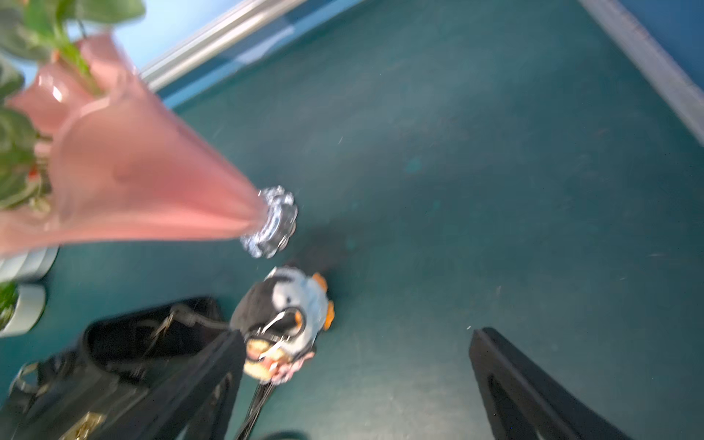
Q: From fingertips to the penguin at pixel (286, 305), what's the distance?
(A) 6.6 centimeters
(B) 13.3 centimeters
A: (B) 13.3 centimeters
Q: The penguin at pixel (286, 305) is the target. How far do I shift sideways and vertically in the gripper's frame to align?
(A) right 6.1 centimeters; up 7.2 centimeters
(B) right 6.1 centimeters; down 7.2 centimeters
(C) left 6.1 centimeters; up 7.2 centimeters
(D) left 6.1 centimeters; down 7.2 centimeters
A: (D) left 6.1 centimeters; down 7.2 centimeters
